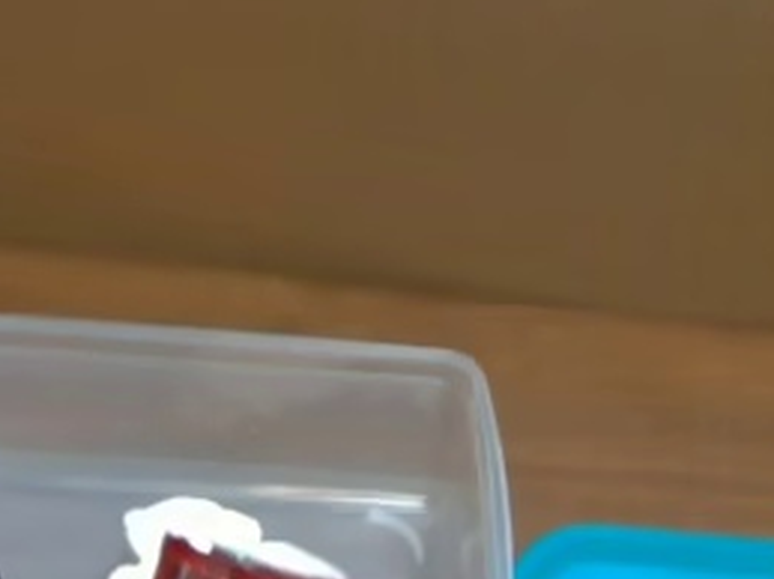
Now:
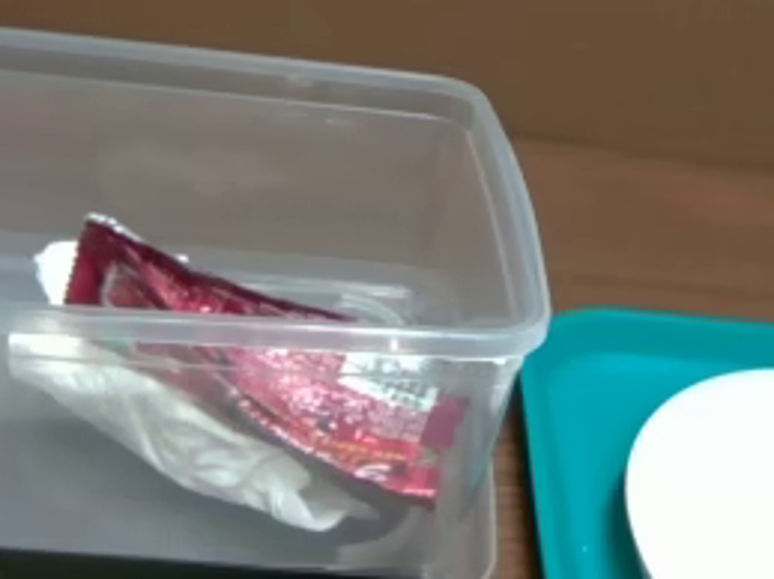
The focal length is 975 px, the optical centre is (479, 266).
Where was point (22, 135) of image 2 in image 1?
[112, 394]
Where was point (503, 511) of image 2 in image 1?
out of view
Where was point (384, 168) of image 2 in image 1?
[403, 418]
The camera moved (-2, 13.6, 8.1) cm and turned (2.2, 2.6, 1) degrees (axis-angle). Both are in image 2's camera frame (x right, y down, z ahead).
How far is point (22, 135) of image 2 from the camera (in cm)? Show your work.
Same point in image 1: (112, 394)
Lens distortion: small
Corrected for the turn = (112, 394) rotated by (-2.2, -2.6, -1) degrees = (61, 442)
Disparity in y = 442 − 135 = 307 px
Pixels from centre = 442 − 266 = 176 px
Depth = (focal length × move down − pixels from centre × move ahead) ÷ disparity = (975 × 13.6 − 176 × 8.1) ÷ 307 = (13260 − 1425.6) ÷ 307 = 11834.4 ÷ 307 = 38.5 cm
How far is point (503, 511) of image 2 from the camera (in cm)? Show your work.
Same point in image 1: out of view, so can't triangulate
Depth ≈ 34.1 cm
